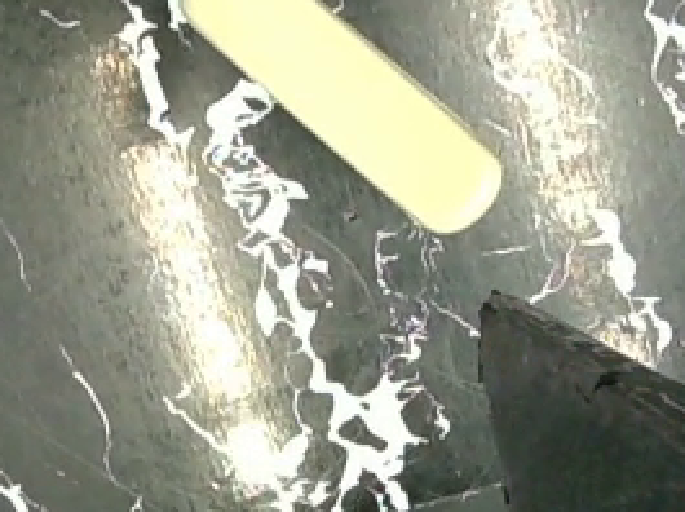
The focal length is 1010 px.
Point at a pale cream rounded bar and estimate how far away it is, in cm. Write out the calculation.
Pixel: (326, 73)
Endpoints: (307, 125), (375, 47)
Span in pixels = √((375 − 307)² + (125 − 47)²) = 103 px
Physical span ≈ 2.8 cm
Distance from the camera = focal length × physical span / span in pixels = 1010 × 2.8 / 103 = 27.5 cm
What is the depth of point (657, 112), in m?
0.315
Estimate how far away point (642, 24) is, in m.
0.310
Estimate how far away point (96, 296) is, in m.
0.340
